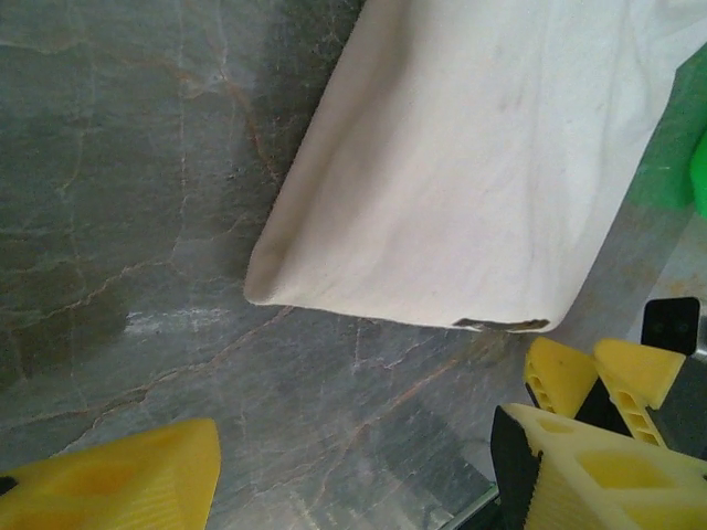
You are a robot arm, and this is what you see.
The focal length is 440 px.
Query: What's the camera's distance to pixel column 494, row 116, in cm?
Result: ~11.6 cm
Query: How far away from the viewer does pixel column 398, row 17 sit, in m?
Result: ~0.093 m
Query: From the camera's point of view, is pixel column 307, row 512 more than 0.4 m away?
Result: no
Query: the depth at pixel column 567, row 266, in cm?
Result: ~22.8 cm
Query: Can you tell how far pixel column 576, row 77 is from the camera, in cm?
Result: ~14.4 cm
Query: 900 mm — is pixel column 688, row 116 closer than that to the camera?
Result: yes
